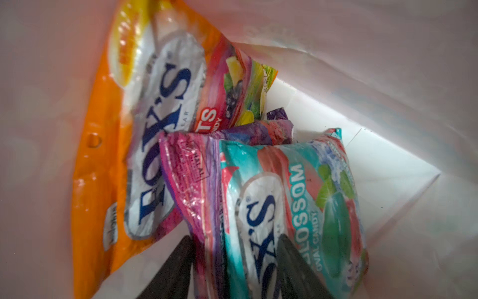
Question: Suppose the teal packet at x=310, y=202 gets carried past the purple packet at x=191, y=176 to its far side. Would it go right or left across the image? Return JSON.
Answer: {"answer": "left"}

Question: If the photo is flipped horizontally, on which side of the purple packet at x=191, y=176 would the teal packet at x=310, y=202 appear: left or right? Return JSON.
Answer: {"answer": "left"}

